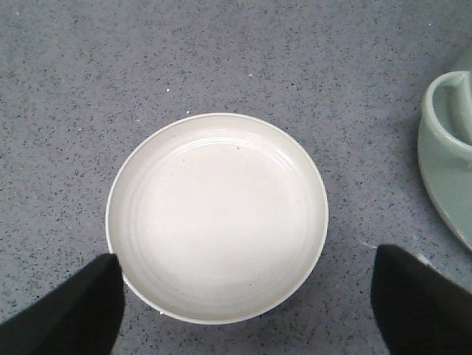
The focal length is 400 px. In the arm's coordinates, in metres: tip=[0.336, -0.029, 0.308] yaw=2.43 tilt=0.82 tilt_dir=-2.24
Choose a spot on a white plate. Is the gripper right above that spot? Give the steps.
White plate: pixel (218, 215)
Where the gripper would land: (249, 332)
Offset right in the image: about -0.030 m
Offset up in the image: about 0.099 m
Image right, in the arm's axes = (cos(yaw), sin(yaw)) = (cos(2.43), sin(2.43)) = (-0.757, 0.653)
Image up, in the arm's axes = (-sin(yaw), cos(yaw)) = (-0.653, -0.757)
Move = offset right * image right + offset up * image up = -0.030 * (-0.757, 0.653) + 0.099 * (-0.653, -0.757) = (-0.042, -0.095) m
New position = tip + move = (0.336, -0.029) + (-0.042, -0.095) = (0.294, -0.124) m
Length of the move = sqrt((-0.042)^2 + (-0.095)^2) = 0.104 m
Lined up (within 0.02 m)? 0.104 >= 0.02, so no
